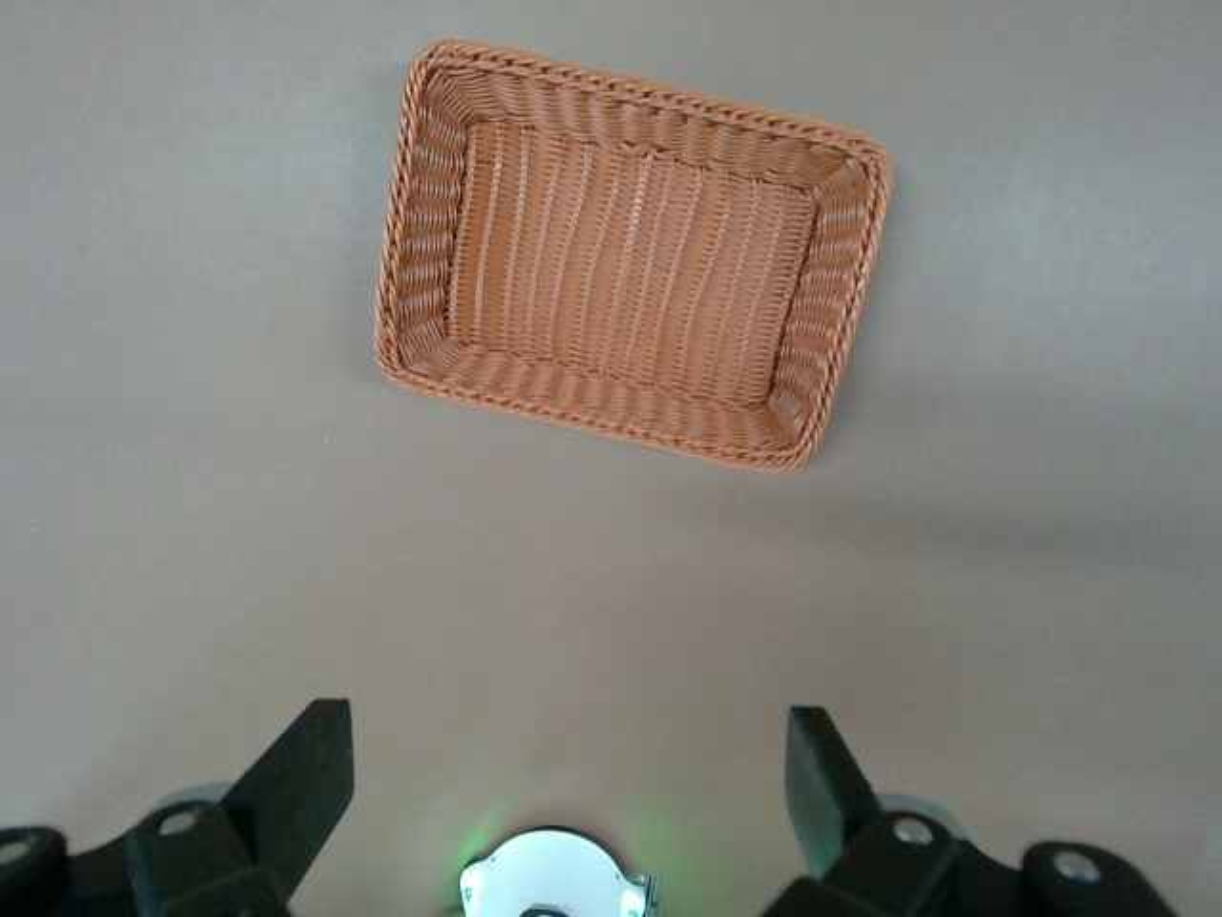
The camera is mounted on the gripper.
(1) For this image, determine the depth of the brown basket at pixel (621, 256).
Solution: About 0.583 metres from the camera.
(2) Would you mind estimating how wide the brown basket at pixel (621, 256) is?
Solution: It's about 0.244 metres across.
